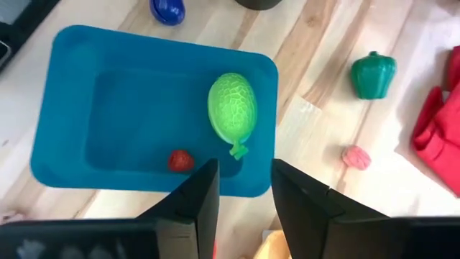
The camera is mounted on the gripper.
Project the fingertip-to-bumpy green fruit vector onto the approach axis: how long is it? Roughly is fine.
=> 12 cm
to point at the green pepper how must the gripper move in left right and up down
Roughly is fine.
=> right 16 cm; up 2 cm
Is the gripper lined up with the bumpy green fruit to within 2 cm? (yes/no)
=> yes
